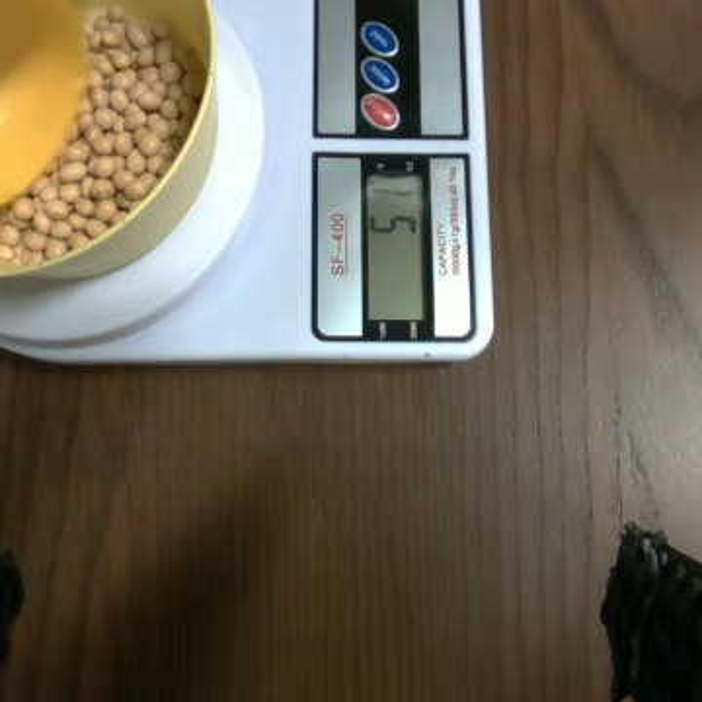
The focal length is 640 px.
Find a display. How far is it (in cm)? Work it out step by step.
Pixel: (396, 192)
Endpoints: (367, 247), (422, 247)
Size in the image = 422 - 367 = 55 px
Actual size: about 1.9 cm
Distance from the camera = focal length * actual size / size in the image = 640 * 1.9 / 55 = 22.1 cm
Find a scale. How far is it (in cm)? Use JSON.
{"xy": [318, 264], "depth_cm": 21.6}
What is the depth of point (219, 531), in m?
0.219
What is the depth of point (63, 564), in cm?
22.4
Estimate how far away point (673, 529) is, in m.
0.205
